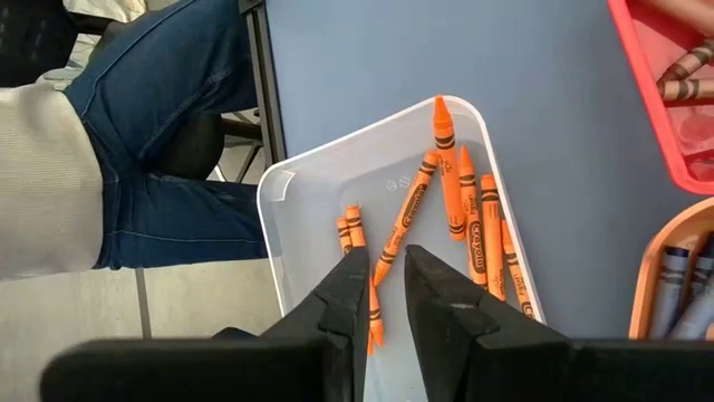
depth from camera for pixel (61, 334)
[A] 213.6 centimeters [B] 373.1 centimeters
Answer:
A
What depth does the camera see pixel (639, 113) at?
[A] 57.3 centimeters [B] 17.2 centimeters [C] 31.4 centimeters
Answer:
B
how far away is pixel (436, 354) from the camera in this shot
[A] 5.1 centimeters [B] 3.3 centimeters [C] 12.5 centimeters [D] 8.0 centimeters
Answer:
D
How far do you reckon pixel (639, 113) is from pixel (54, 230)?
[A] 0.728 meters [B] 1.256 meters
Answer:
A
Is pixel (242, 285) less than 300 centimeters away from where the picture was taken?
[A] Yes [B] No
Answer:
A
